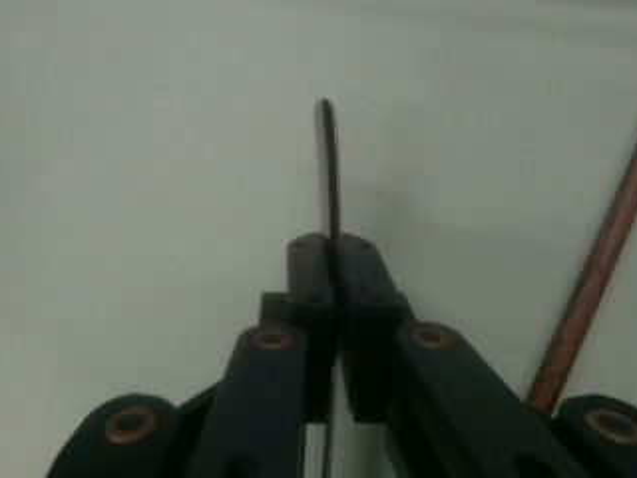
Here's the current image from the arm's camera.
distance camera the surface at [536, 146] Approximately 115 millimetres.
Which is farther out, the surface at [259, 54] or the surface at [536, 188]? The surface at [259, 54] lies farther out.
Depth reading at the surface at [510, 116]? The camera is 119 millimetres from the surface at [510, 116].
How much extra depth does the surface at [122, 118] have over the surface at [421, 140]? Around 36 millimetres, I think.
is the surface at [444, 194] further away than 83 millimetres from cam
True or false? true
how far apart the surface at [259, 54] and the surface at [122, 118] It comes to 59 millimetres.
